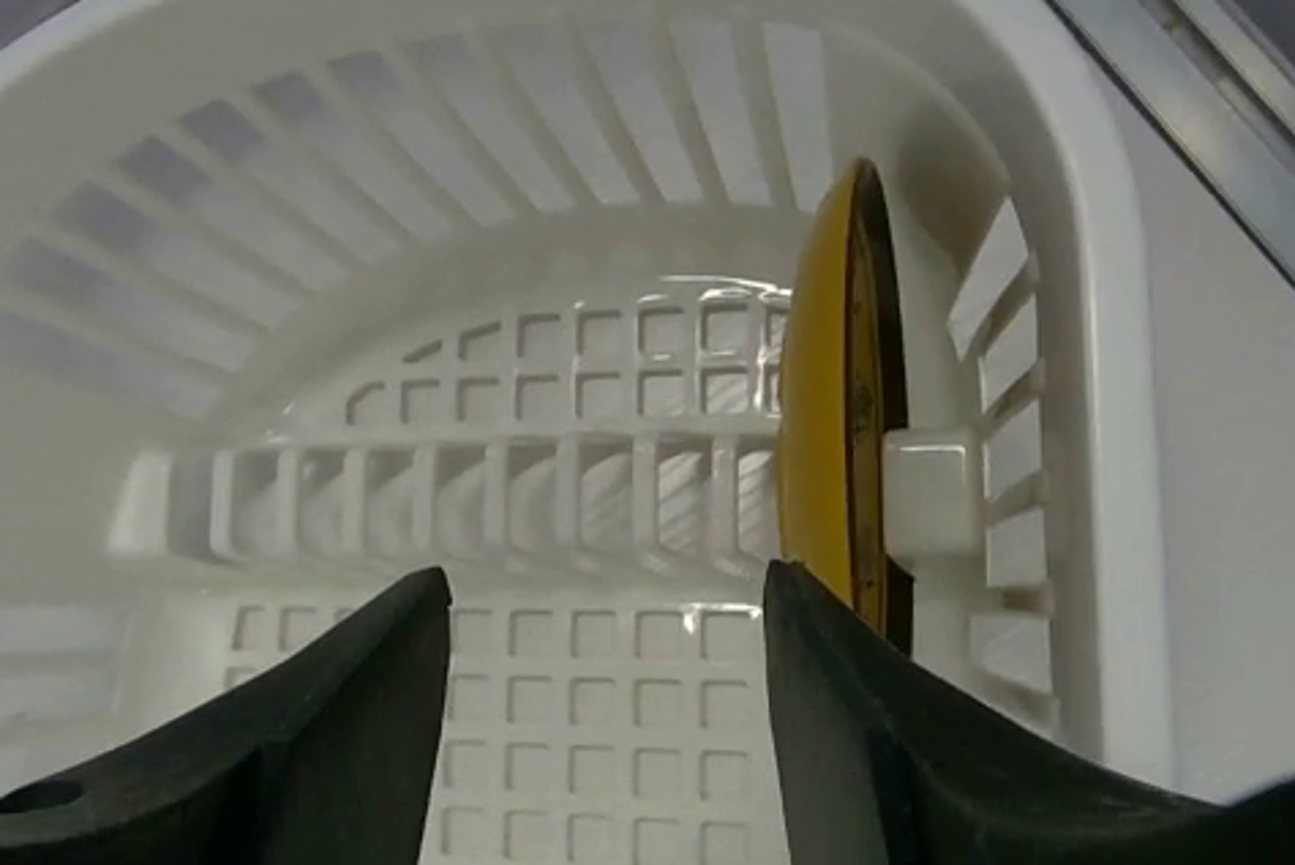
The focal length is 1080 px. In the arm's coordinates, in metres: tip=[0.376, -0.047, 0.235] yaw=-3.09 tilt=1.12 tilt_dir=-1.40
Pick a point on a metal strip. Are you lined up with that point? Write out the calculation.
Metal strip: at (1181, 64)
Spot straight below the gripper: (793, 655)
Gap right in the image: about 0.137 m
Gap up in the image: about 0.189 m
Image right, in the arm's axes = (cos(yaw), sin(yaw)) = (cos(-3.09), sin(-3.09)) = (-0.999, -0.052)
Image up, in the arm's axes = (-sin(yaw), cos(yaw)) = (0.052, -0.999)
Move = gap right * image right + gap up * image up = 0.137 * (-0.999, -0.052) + 0.189 * (0.052, -0.999) = (-0.127, -0.196) m
Goal = tip + move = (0.376, -0.047) + (-0.127, -0.196) = (0.249, -0.243) m
Distance to move = sqrt((-0.127)^2 + (-0.196)^2) = 0.234 m
Lined up (within 0.02 m)? 0.234 >= 0.02, so no
